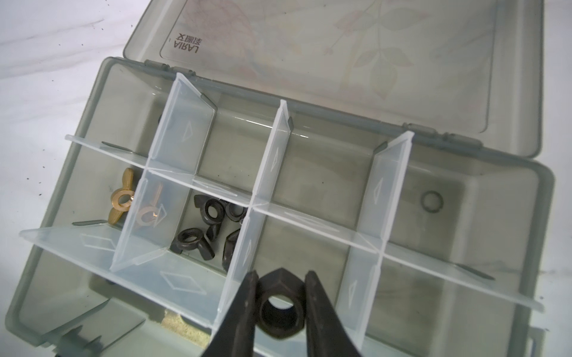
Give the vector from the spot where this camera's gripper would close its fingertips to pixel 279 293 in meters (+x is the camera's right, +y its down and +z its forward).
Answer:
(0.001, 0.000, -0.008)

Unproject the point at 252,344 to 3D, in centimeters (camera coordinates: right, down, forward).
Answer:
(-1.0, 6.4, 7.8)

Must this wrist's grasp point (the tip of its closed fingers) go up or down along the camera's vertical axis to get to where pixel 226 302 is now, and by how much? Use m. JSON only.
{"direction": "down", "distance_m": 0.019}

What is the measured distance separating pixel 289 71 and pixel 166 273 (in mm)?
178

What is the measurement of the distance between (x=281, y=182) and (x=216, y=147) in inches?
2.65

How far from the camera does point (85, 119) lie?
151 mm

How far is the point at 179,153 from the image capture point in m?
0.15

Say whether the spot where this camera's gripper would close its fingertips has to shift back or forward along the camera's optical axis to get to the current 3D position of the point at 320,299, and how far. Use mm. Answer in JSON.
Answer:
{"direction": "back", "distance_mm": 21}

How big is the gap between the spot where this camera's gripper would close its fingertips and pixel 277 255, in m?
0.07

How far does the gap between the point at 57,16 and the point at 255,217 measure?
33.4 cm

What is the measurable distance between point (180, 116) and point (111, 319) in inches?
6.43

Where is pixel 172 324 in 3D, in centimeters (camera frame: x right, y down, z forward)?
(-9.0, 12.4, 17.0)

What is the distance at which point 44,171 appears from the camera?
0.694 feet

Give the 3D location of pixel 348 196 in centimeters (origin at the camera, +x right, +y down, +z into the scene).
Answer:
(5.6, 2.0, 16.0)

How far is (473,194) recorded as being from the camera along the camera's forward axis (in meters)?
0.14

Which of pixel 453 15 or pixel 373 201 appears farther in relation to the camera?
pixel 453 15

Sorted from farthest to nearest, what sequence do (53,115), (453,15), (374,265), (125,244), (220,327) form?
(53,115) → (453,15) → (125,244) → (374,265) → (220,327)

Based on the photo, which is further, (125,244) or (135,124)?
(135,124)

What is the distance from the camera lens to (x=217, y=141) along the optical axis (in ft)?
0.60

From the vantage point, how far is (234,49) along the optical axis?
0.18 metres

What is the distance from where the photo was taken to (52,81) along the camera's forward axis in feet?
0.74

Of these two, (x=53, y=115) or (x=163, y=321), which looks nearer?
(x=163, y=321)

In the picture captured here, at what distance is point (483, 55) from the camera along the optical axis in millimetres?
152

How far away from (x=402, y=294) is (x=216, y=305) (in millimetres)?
131

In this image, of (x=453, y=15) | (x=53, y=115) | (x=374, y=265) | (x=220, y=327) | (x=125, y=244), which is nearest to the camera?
(x=220, y=327)

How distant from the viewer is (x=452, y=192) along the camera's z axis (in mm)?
150

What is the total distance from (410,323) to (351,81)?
0.586 ft
